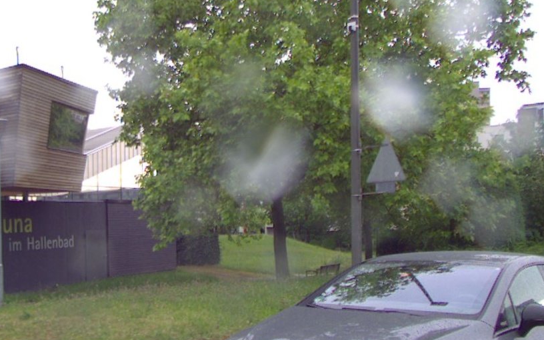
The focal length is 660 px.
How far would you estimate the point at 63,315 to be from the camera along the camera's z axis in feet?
29.4

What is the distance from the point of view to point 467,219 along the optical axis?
63.0 feet

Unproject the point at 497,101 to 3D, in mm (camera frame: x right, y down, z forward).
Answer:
(4138, -1188, 14088)

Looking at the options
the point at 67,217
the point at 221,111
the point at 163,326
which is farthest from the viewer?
the point at 67,217

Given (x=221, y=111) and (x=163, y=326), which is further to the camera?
(x=221, y=111)

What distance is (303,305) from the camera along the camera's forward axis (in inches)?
220

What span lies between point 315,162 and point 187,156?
13.5ft

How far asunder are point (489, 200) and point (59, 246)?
49.0ft

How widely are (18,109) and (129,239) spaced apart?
1051 cm

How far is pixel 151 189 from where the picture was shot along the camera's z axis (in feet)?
50.0

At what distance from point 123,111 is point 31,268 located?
7.58 m

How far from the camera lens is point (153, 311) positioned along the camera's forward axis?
29.5ft

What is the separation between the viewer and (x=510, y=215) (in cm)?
2150

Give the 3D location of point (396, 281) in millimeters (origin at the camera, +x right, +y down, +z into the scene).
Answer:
(1170, 1050, 6749)

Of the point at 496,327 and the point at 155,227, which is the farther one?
the point at 155,227

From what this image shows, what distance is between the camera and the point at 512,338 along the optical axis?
4.89 metres

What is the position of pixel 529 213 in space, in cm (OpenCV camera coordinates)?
(829, 147, 2437)

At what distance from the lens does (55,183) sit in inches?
871

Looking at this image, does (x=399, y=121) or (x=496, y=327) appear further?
(x=399, y=121)

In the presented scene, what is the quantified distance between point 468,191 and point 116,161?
46.3 metres

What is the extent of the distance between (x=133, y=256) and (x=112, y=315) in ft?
67.9

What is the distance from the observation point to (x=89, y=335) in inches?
290

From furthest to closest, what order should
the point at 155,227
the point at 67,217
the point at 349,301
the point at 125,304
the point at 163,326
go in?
the point at 67,217 > the point at 155,227 > the point at 125,304 > the point at 163,326 > the point at 349,301
